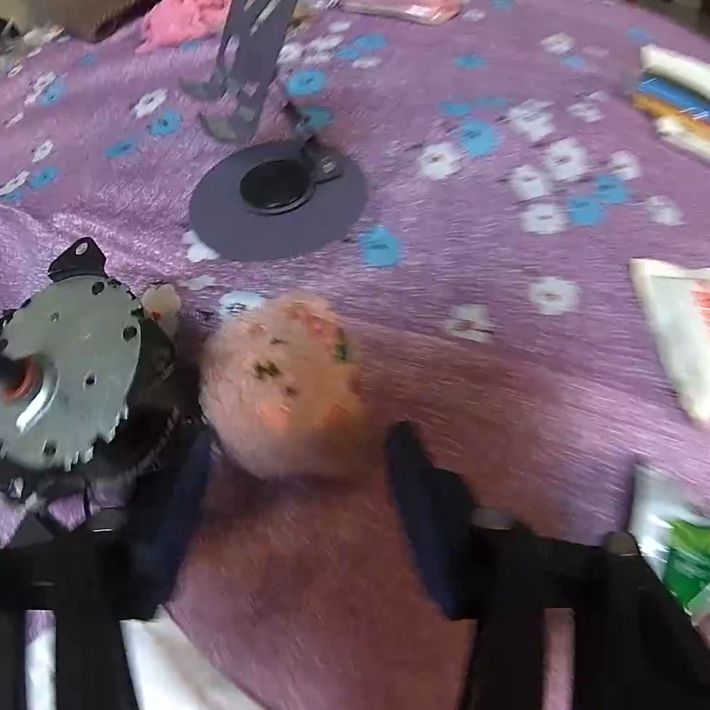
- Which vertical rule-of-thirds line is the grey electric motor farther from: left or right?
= right
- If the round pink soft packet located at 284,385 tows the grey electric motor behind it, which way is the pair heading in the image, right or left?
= right
